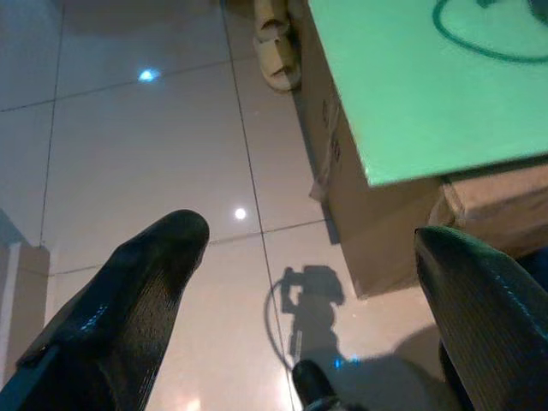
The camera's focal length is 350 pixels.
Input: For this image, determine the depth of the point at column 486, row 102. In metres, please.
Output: 0.241 m
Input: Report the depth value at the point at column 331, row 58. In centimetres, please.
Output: 26.5 cm
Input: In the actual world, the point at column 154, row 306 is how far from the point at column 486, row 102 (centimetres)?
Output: 25.9 cm
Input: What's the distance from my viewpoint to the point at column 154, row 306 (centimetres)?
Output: 7.2 cm
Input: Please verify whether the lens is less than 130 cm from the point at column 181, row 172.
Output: yes
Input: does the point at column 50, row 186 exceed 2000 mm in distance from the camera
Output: no
